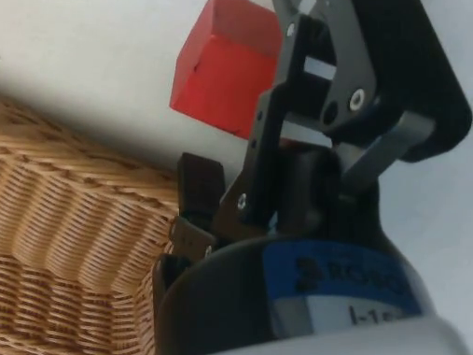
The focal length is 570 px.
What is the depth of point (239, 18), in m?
0.273
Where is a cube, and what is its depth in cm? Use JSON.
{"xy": [226, 75], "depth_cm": 26.5}
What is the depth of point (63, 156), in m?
0.303
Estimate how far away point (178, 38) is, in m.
0.310
